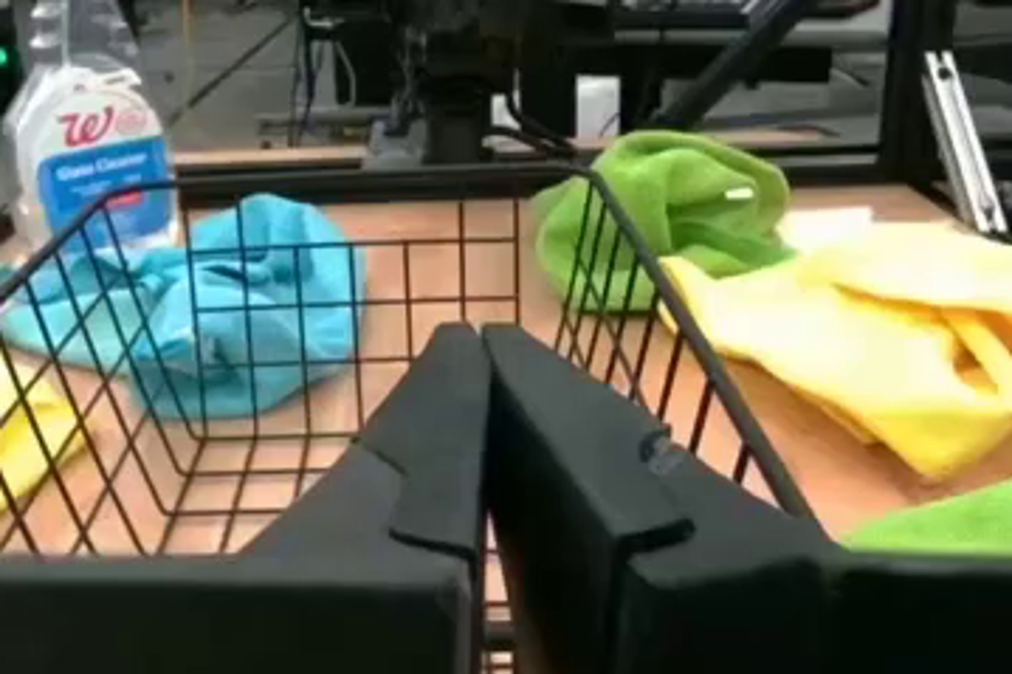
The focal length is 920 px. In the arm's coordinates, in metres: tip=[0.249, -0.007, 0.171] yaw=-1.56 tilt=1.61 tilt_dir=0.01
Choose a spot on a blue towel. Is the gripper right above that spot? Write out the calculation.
Blue towel: at (215, 370)
Going straight down, the gripper lands: below the image
Offset right in the image: about -0.114 m
Offset up in the image: about 0.318 m
Image right, in the arm's axes = (cos(yaw), sin(yaw)) = (cos(-1.56), sin(-1.56)) = (0.011, -1.000)
Image up, in the arm's axes = (-sin(yaw), cos(yaw)) = (1.000, 0.011)
Move = offset right * image right + offset up * image up = -0.114 * (0.011, -1.000) + 0.318 * (1.000, 0.011) = (0.317, 0.117) m
New position = tip + move = (0.249, -0.007) + (0.317, 0.117) = (0.566, 0.110) m
Length of the move = sqrt(0.317^2 + 0.117^2) = 0.338 m
Lined up (within 0.02 m)? 0.338 >= 0.02, so no
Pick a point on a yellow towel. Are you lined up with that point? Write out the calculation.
Yellow towel: at (911, 325)
Going straight down, the gripper lands: below the image
Offset right in the image: about 0.222 m
Offset up in the image: about 0.297 m
Image right, in the arm's axes = (cos(yaw), sin(yaw)) = (cos(-1.56), sin(-1.56)) = (0.011, -1.000)
Image up, in the arm's axes = (-sin(yaw), cos(yaw)) = (1.000, 0.011)
Move = offset right * image right + offset up * image up = 0.222 * (0.011, -1.000) + 0.297 * (1.000, 0.011) = (0.299, -0.219) m
New position = tip + move = (0.249, -0.007) + (0.299, -0.219) = (0.548, -0.226) m
Length of the move = sqrt(0.299^2 + (-0.219)^2) = 0.371 m
Lined up (within 0.02 m)? 0.371 >= 0.02, so no
